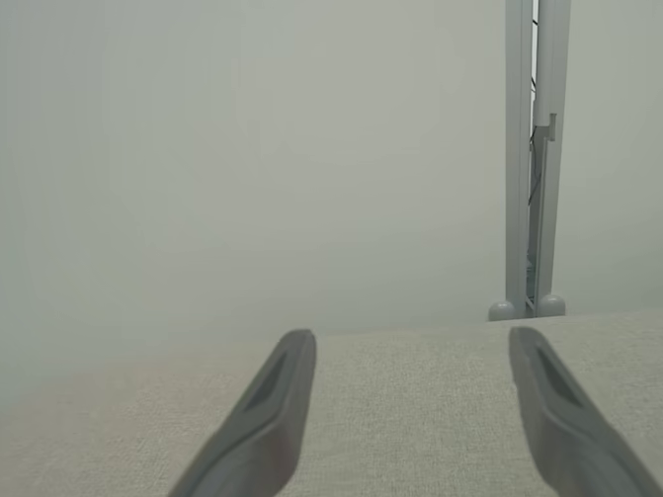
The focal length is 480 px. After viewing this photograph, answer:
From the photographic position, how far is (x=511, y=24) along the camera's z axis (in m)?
0.564

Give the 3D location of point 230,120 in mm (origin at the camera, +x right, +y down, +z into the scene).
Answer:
(-123, -160, 665)

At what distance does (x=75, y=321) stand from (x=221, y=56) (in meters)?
0.480

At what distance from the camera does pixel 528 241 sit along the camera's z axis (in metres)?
0.666

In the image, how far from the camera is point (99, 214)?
29.51 inches

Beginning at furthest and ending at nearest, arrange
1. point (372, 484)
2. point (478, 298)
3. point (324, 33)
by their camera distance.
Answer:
point (478, 298), point (324, 33), point (372, 484)

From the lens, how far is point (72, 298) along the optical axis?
0.811m

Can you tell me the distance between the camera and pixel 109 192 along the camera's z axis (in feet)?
2.403

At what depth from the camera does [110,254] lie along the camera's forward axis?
2.525 ft

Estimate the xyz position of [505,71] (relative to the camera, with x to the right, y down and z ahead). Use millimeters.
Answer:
(210, -215, 582)

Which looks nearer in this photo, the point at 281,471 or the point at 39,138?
the point at 281,471

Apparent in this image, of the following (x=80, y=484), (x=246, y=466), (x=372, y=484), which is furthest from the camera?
(x=80, y=484)

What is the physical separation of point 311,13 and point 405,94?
0.139 meters

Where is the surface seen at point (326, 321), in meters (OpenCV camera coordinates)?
(-0.007, 0.114, 0.749)

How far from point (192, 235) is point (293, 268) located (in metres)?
0.148

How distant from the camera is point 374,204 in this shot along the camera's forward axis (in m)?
0.669

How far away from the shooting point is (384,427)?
0.300 m

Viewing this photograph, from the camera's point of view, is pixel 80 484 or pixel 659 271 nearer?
pixel 80 484

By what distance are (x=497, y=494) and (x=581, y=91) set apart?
1.731 feet

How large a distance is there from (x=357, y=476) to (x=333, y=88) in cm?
48.8

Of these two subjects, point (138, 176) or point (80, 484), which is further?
point (138, 176)

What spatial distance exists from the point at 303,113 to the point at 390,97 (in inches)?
4.37

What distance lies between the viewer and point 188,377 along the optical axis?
0.421 m
